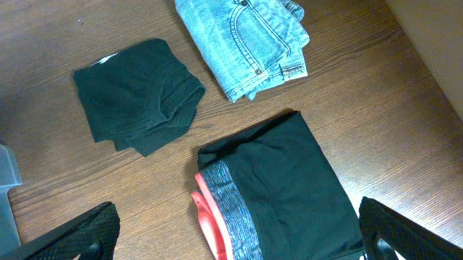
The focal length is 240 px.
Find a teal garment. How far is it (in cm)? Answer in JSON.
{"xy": [140, 91], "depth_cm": 33.7}
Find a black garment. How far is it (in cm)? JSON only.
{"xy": [283, 176], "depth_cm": 33.7}
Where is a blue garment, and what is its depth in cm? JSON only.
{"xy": [249, 35], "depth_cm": 35.1}
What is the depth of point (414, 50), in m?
0.40
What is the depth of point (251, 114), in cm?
37.1
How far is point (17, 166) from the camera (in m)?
0.34
